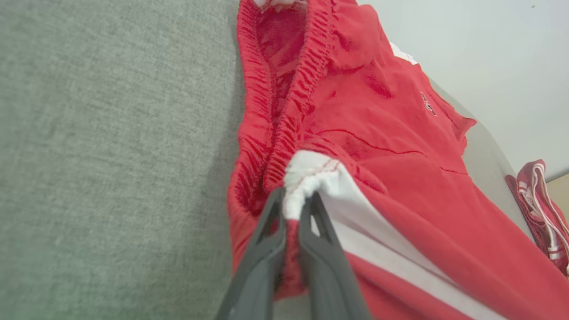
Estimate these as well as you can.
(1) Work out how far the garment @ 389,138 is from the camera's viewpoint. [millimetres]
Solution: 192
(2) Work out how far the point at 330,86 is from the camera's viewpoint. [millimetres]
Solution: 189
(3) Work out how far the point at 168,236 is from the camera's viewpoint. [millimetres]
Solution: 111
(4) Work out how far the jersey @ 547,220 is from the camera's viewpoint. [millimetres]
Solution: 396
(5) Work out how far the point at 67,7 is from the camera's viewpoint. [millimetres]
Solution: 129
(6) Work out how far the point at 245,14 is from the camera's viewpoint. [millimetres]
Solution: 194
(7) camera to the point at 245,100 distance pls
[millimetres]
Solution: 162
